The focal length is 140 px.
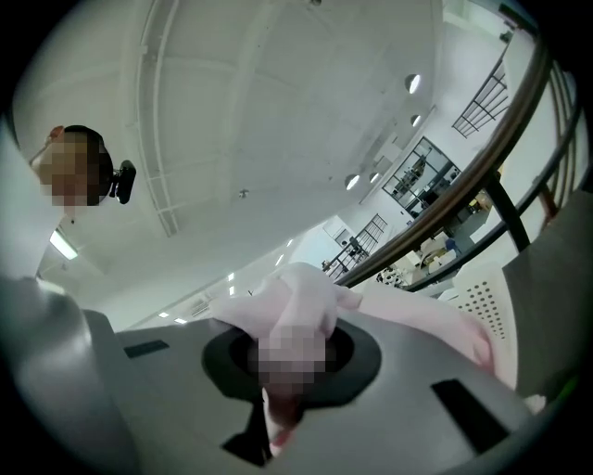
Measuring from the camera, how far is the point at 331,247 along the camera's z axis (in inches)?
227.04

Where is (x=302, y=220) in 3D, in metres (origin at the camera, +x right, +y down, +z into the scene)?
(0.108, -0.391, 3.990)

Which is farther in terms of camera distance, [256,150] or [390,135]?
[390,135]

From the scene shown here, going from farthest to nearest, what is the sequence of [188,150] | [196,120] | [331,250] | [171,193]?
[331,250], [171,193], [188,150], [196,120]

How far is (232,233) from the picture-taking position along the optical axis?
2.83 meters

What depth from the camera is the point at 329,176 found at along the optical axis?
4.71 meters

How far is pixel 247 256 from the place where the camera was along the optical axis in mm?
2792

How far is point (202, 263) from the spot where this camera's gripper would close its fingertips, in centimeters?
286.5

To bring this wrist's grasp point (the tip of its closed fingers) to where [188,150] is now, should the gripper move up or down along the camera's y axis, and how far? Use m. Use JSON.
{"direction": "up", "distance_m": 1.325}

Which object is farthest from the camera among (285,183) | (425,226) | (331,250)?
(331,250)

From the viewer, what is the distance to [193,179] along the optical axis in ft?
6.53

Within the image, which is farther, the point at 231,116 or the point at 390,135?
the point at 390,135

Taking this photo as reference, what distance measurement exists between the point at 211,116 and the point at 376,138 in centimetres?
551.8

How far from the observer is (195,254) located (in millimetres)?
2274

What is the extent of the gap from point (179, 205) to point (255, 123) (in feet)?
6.54

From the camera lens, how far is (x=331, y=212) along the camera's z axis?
487.3 cm

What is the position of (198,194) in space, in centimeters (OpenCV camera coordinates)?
(-190.7, -75.3, 226.2)

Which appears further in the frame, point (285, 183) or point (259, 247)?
point (285, 183)

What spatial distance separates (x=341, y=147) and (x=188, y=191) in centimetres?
423.5

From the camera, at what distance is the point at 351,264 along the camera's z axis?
4.75 meters

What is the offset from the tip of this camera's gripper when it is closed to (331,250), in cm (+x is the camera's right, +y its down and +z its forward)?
(137.5, 63.0, 563.2)

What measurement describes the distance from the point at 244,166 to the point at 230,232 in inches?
55.43

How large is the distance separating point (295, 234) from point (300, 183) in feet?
5.37

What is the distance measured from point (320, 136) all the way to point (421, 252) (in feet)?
22.79

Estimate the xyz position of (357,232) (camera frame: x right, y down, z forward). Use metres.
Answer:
(2.352, -0.058, 5.345)

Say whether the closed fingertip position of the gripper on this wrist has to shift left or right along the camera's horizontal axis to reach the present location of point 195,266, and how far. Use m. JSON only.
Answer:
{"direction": "left", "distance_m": 1.893}

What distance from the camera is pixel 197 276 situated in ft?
6.96
